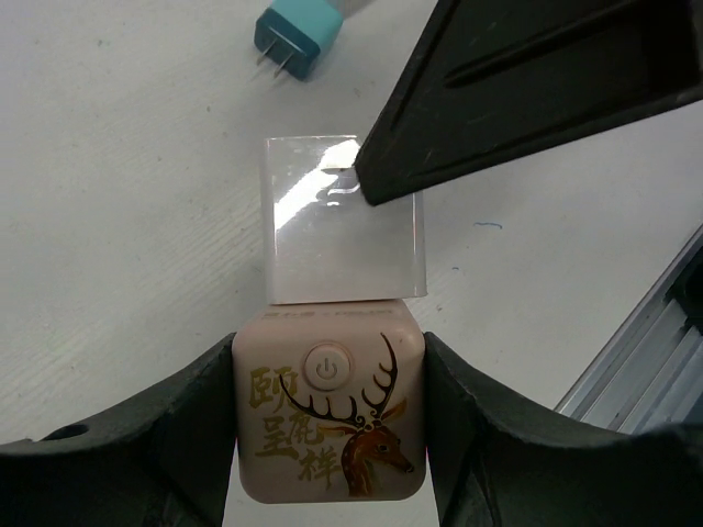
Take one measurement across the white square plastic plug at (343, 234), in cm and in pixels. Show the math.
Physical size ≈ 5.4 cm
Edges: (339, 135), (347, 301)
Apparent size = √((347 − 339)² + (301 − 135)²) = 166 px
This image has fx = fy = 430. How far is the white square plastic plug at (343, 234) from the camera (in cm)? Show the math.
Depth = focal length × physical size / apparent size = 430 × 5.4 / 166 = 14.0 cm
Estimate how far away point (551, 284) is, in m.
0.33
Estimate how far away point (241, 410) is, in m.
0.12
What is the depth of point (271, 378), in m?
0.12
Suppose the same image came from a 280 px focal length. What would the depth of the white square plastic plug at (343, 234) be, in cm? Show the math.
Depth = focal length × physical size / apparent size = 280 × 5.4 / 166 = 9.1 cm
